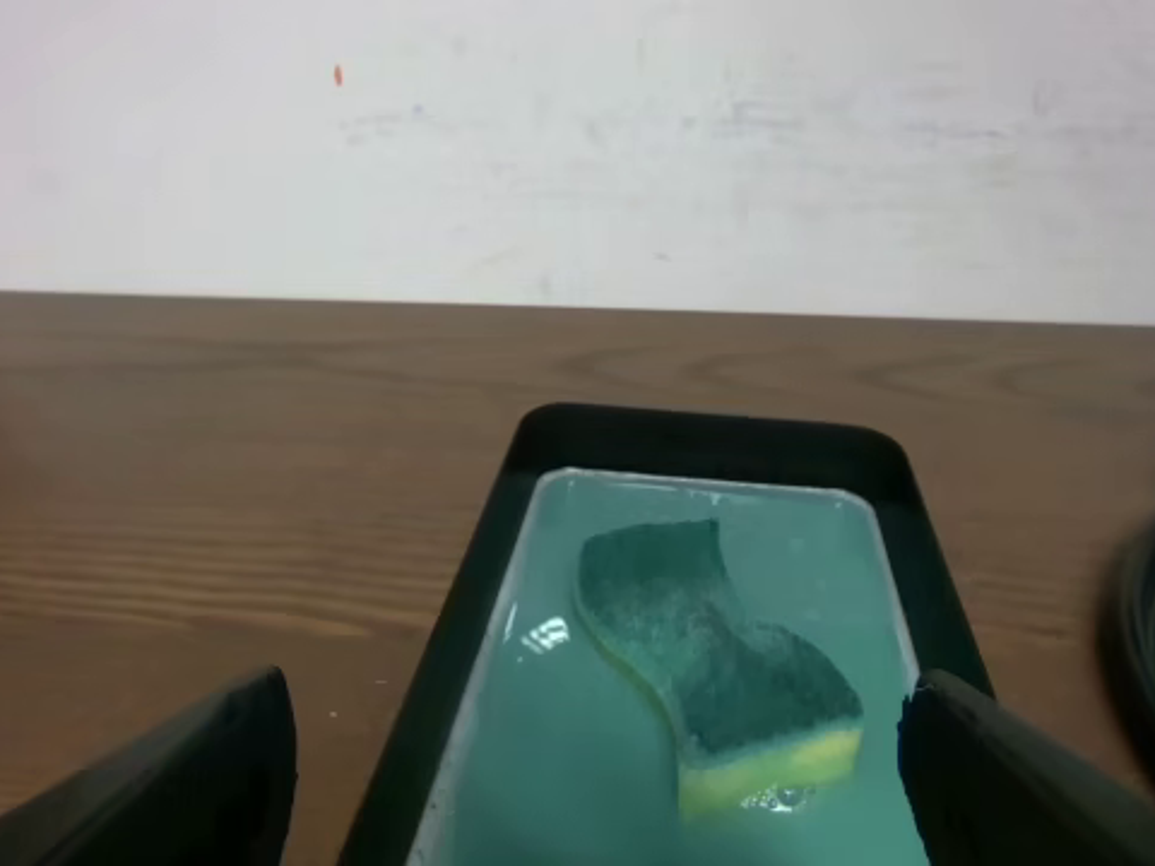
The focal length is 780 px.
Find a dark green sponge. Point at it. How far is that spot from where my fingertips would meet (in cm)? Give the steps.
Where the fingertips would meet: pixel (594, 711), depth ≈ 9.5 cm
Dark green sponge: pixel (756, 698), depth ≈ 26.0 cm
Forward = object depth - fingertip depth = 26.0 - 9.5 = 16.5 cm
Right of the fingertips ≈ 5.2 cm
Down from the fingertips ≈ 5.4 cm
Total distance = sqrt(forward^2 + right^2 + down^2) = sqrt(16.5^2 + 5.2^2 + 5.4^2) = 18.1 cm
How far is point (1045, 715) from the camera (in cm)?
29.4
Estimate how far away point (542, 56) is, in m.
0.52
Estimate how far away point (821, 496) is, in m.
0.40
